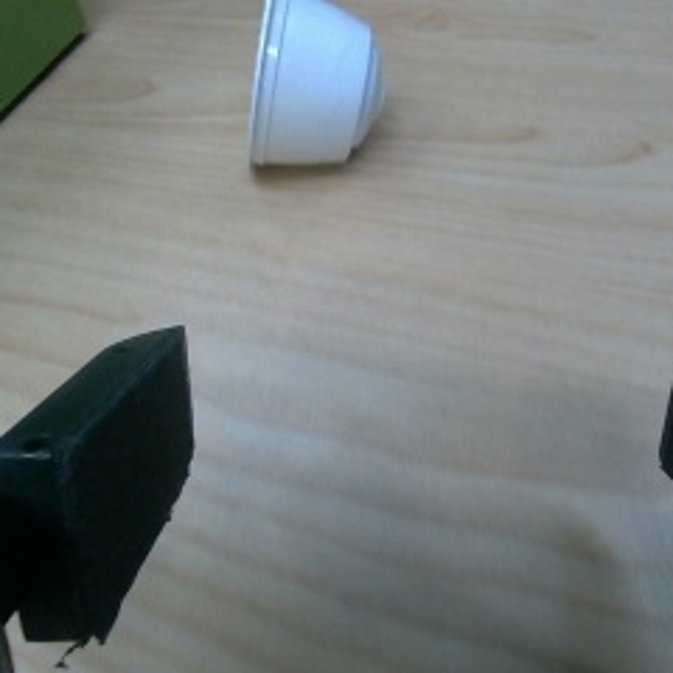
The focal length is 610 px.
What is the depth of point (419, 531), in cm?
11.9
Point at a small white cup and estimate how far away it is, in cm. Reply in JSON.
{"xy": [321, 77], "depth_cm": 15.9}
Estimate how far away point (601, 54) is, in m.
0.208
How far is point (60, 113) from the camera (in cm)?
21.1
